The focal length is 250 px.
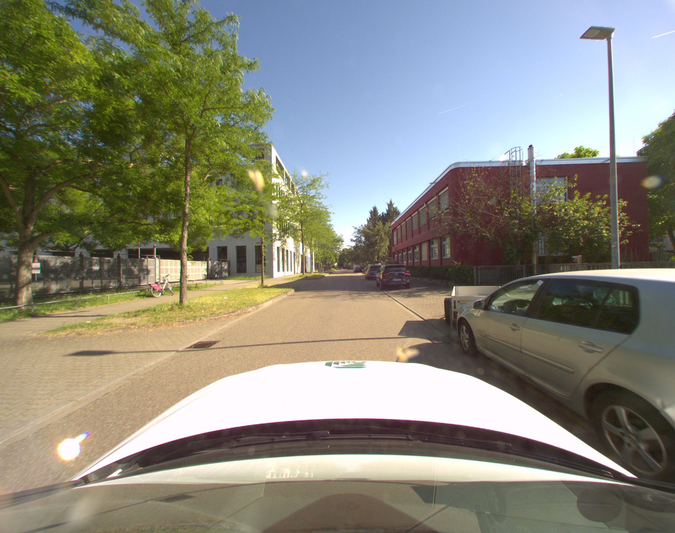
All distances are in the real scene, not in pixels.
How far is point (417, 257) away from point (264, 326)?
26.8 m

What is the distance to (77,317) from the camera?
317 inches

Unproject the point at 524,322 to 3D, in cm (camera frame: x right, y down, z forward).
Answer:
(207, 65, 287)

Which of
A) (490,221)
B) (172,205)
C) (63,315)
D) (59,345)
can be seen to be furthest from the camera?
(490,221)

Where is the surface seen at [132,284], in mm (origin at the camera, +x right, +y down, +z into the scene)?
(-15804, 1409, 19026)

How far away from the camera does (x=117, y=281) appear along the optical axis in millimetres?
17768

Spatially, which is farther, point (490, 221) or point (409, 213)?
point (409, 213)

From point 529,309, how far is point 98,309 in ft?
43.5

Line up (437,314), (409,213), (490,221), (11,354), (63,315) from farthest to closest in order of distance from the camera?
(409,213)
(490,221)
(63,315)
(437,314)
(11,354)

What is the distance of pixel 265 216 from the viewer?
1833 cm

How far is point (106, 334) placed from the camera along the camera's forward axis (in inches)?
238

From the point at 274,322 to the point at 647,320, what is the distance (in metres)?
6.90

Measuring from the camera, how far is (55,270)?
46.1 feet

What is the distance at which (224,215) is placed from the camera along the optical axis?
50.4 feet

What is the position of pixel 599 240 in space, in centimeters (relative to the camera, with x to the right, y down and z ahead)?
(1500, -140, 1474)

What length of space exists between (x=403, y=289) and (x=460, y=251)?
246 inches

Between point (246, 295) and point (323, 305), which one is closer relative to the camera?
point (323, 305)

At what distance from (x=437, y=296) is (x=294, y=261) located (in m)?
41.6

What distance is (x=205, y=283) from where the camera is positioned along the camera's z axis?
18.5 m

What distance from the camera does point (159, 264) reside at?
22.0 metres

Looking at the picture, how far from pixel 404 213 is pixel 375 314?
28067mm

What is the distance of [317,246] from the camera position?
5180 centimetres

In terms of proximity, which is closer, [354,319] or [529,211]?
[354,319]
